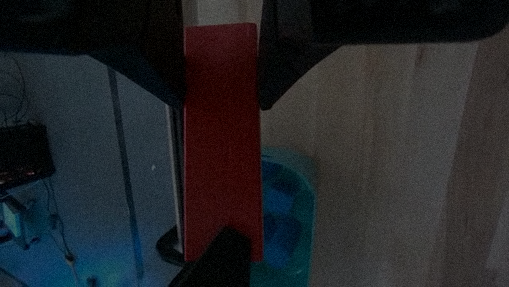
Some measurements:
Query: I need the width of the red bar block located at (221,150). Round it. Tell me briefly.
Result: roughly 1 in
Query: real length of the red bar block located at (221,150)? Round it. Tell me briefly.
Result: It's about 3 in long.
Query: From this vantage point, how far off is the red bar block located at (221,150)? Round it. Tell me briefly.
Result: It's about 4 in away.
